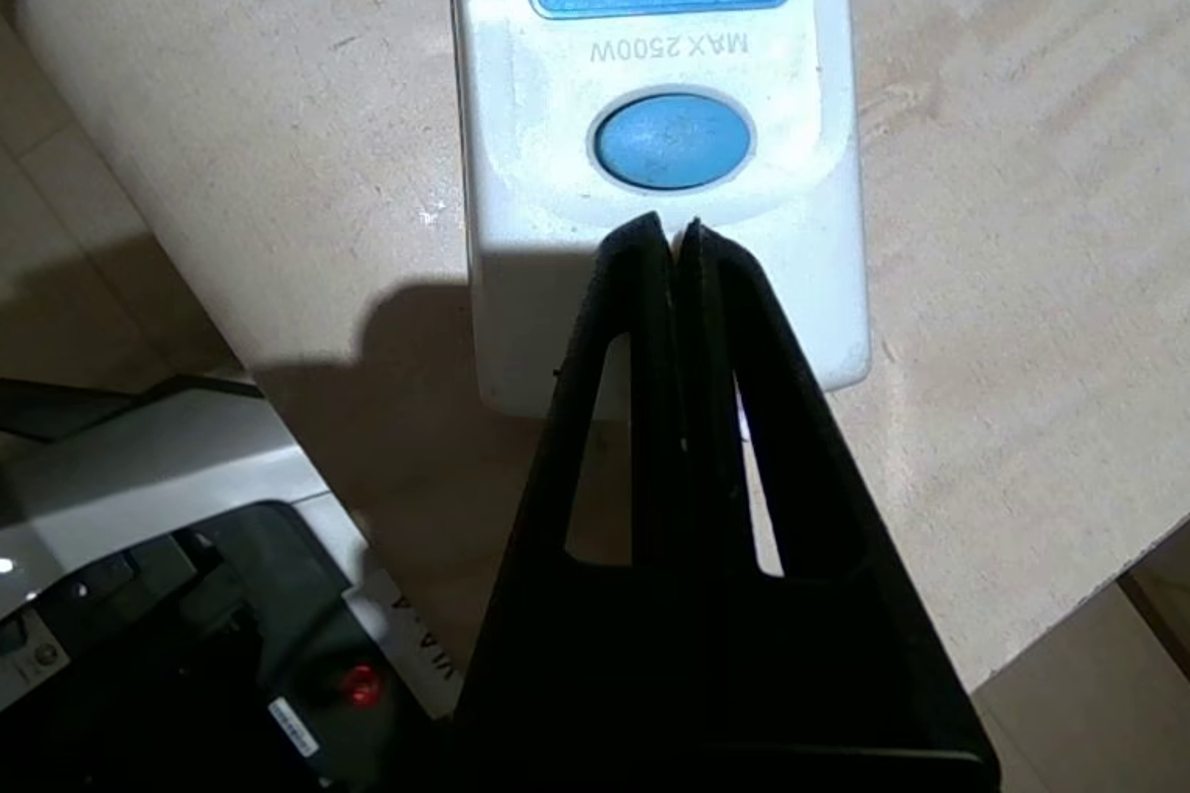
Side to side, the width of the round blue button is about 1.2 cm.
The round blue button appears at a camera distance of 13.1 cm.
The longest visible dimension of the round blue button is 2.0 cm.
